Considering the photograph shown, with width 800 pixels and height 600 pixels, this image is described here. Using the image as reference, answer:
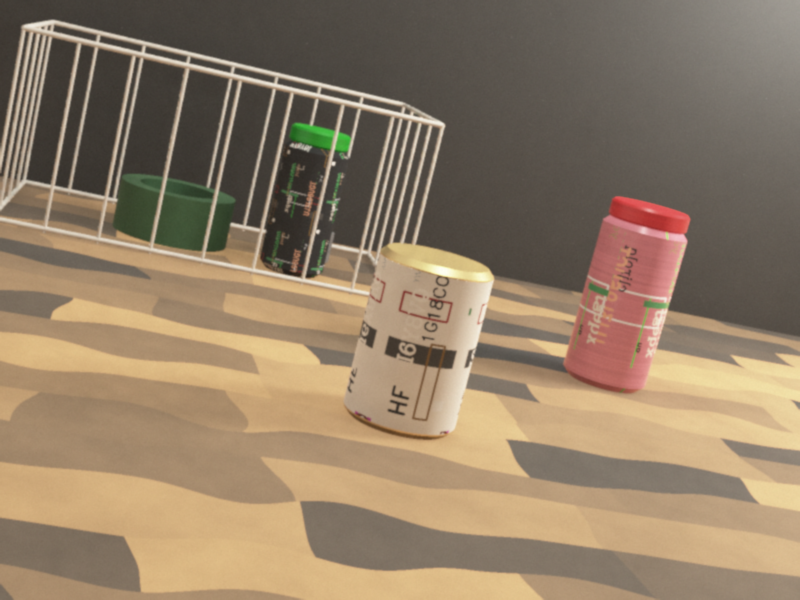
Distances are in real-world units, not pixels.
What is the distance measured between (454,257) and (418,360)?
8.0cm

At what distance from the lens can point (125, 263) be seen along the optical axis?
106.7 cm

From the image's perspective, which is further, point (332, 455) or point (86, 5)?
point (86, 5)

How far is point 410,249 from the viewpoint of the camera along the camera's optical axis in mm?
796

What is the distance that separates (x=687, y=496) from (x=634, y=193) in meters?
0.731

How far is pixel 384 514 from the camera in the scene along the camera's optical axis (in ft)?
2.119

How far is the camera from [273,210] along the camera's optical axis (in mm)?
1180

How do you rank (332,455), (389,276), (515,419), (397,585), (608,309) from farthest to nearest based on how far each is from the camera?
(608,309) > (515,419) > (389,276) > (332,455) > (397,585)

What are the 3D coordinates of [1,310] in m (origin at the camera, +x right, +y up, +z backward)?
(-0.267, -0.007, -0.840)

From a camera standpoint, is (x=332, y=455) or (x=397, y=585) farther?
(x=332, y=455)

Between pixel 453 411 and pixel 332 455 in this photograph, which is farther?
pixel 453 411

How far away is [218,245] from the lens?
3.976 feet

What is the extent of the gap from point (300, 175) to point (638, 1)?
50.3 cm

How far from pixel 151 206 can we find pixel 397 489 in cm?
57.1

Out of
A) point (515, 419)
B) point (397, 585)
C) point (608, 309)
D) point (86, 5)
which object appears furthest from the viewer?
point (86, 5)

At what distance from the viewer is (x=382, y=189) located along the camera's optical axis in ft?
4.508

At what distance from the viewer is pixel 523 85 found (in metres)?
1.422

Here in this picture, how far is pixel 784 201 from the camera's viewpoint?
5.004ft

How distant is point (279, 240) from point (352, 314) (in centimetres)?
13.2

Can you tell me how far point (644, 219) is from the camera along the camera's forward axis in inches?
39.65

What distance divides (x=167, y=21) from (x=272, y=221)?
0.292m

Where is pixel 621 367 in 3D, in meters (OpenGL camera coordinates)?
(0.182, -0.055, -1.027)

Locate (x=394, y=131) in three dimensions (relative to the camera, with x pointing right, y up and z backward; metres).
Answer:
(-0.006, 0.189, -1.404)
